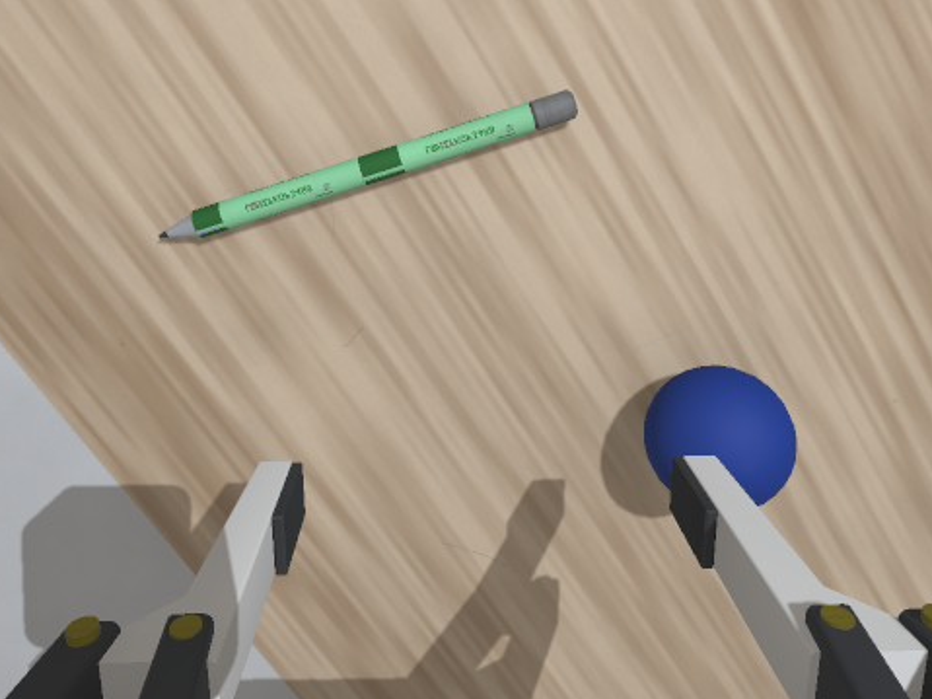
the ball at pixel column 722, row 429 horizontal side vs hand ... right
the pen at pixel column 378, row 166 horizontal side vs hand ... left
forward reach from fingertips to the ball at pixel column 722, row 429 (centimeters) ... 2.6
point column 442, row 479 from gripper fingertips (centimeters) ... 7.2
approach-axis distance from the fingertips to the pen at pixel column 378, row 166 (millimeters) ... 52
